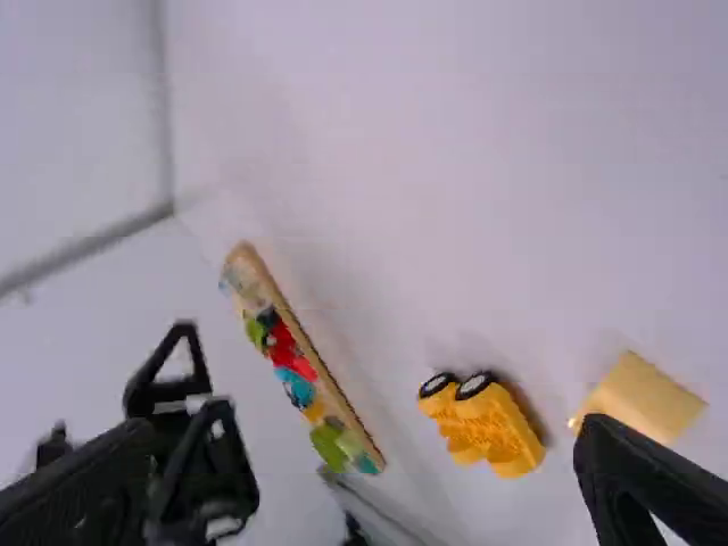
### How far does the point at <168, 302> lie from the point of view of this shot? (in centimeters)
about 90.8 centimeters

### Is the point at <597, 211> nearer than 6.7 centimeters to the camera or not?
no

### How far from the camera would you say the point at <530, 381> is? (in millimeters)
about 253 millimeters

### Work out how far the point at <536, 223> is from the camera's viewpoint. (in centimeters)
about 19.3 centimeters

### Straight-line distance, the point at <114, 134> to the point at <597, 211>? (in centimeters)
about 62.6 centimeters

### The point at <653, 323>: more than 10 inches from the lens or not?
no

